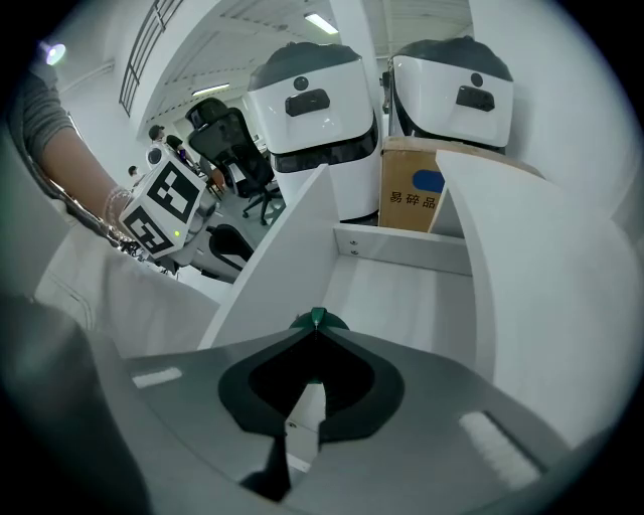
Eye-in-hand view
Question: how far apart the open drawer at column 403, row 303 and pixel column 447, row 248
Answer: 11.7 cm

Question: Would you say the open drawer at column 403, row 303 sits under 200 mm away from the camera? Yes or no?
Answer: no

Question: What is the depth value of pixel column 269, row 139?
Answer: 56.8 cm

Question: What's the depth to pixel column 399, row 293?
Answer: 24.9 cm

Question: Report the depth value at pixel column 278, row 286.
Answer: 14.8 cm

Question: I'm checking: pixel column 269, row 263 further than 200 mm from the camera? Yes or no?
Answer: no

